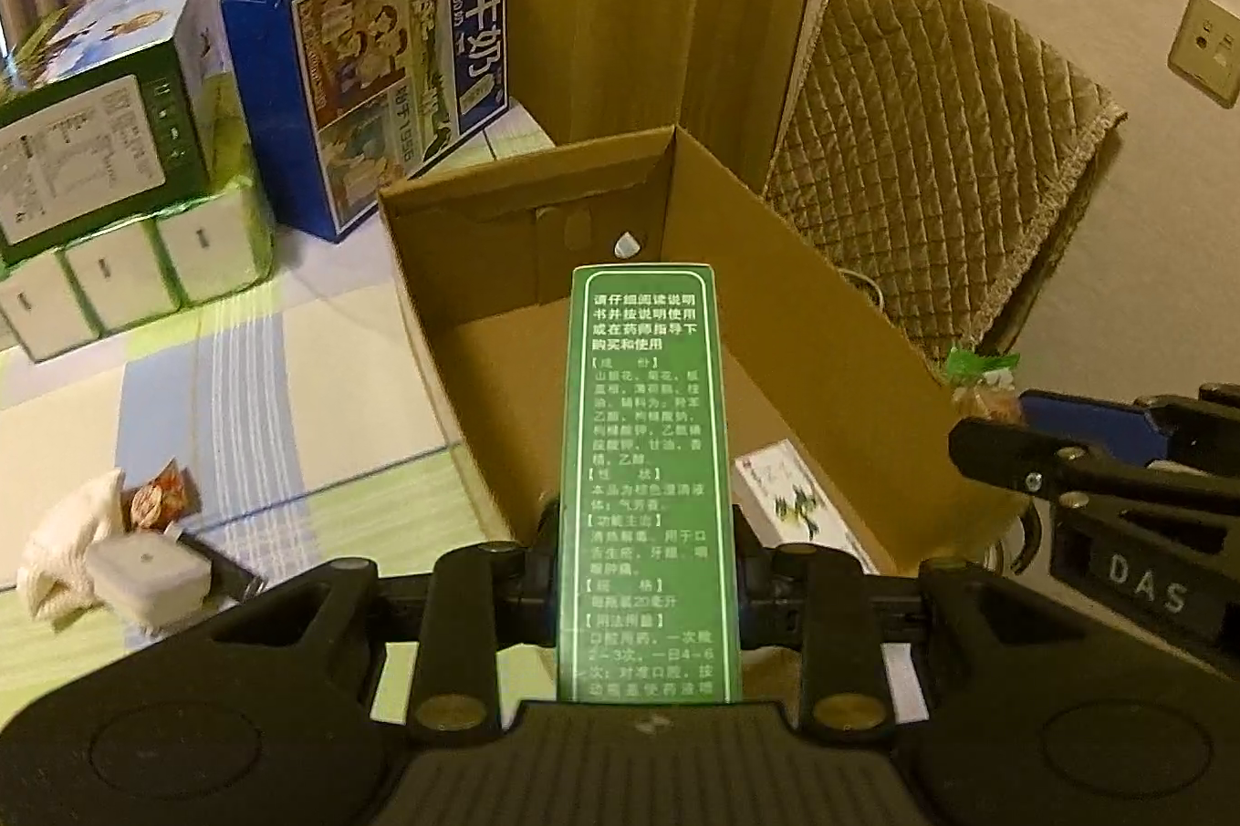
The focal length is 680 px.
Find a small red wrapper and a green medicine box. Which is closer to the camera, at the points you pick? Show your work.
Small red wrapper: pixel (155, 499), depth: about 33.5 cm
Green medicine box: pixel (643, 476), depth: about 11.6 cm
Compare the depths: 11.6 < 33.5
Closer: green medicine box
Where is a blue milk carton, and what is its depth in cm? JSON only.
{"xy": [379, 66], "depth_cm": 49.9}
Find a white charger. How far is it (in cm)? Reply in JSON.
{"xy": [146, 572], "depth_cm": 27.8}
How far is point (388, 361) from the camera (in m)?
0.458
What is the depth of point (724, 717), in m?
0.061
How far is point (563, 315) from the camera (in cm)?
50.1
